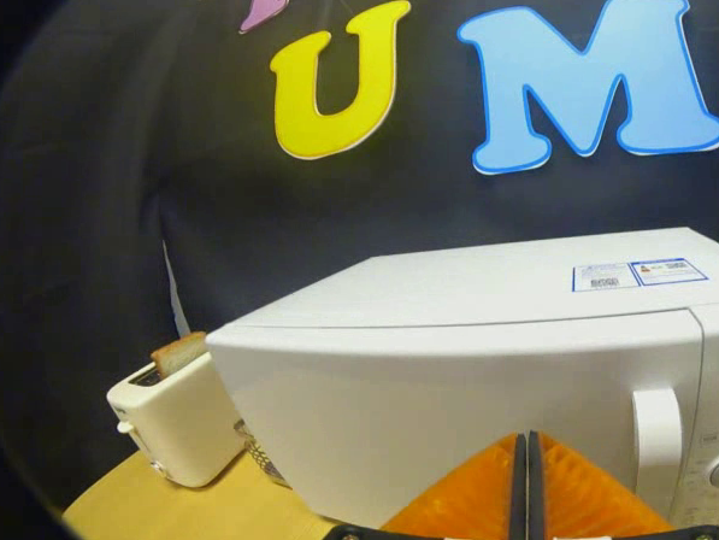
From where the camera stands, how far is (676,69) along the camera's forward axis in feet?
1.052

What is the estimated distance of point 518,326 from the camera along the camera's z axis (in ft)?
0.543

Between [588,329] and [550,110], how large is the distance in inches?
17.07

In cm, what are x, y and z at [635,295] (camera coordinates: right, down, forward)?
(13.4, 1.5, 16.0)

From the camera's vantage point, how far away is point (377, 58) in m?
0.587

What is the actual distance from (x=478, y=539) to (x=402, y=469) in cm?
15.7

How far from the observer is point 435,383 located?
0.572ft

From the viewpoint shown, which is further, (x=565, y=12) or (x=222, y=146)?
(x=222, y=146)

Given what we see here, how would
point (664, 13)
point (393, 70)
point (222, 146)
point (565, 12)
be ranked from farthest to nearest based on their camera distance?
point (222, 146) > point (393, 70) > point (565, 12) > point (664, 13)

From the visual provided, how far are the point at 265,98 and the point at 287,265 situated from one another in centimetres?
38.5

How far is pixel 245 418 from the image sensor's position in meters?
0.286

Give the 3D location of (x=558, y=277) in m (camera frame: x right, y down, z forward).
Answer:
(0.124, 0.005, 0.225)

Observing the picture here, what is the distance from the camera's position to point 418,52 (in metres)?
0.544

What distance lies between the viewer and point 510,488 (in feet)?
0.303

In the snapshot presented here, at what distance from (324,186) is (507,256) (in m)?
0.431

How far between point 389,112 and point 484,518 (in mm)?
622

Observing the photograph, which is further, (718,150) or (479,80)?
(479,80)

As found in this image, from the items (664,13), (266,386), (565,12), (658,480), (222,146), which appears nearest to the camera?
(658,480)

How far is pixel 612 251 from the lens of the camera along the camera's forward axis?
25.9 cm

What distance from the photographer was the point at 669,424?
111mm

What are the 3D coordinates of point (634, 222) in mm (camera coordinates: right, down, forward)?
(343, -76, 411)

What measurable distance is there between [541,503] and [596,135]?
1.634ft
